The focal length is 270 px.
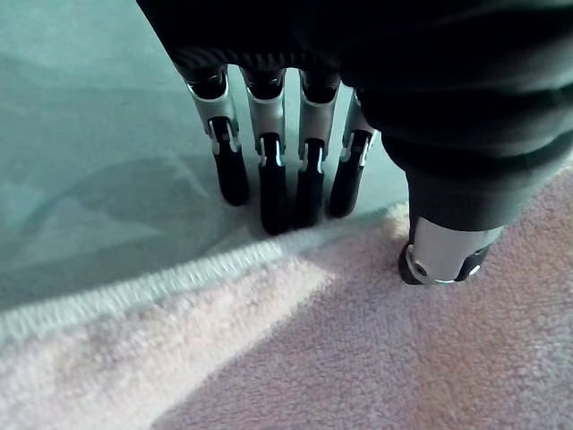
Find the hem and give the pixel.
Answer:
(134, 291)

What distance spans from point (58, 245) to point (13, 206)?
0.03 m

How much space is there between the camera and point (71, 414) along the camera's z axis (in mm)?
99

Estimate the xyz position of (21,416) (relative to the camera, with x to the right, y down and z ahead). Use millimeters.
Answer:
(-100, 71, 97)

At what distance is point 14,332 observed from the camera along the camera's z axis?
9.6 cm

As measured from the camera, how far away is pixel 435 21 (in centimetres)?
4.5

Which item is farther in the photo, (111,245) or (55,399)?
(111,245)

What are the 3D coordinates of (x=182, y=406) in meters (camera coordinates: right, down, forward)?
(-0.041, 0.067, 0.099)

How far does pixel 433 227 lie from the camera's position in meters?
0.07

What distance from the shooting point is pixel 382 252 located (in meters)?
0.11

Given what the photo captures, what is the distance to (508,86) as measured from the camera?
0.147ft

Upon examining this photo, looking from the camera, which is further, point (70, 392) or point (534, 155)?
point (70, 392)

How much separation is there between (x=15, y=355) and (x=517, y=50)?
0.523 feet

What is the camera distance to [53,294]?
118 millimetres

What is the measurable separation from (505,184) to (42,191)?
0.18 m

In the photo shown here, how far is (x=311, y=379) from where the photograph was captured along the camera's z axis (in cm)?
9.3

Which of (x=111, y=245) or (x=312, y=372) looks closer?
(x=312, y=372)

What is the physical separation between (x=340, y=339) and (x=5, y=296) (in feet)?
0.44
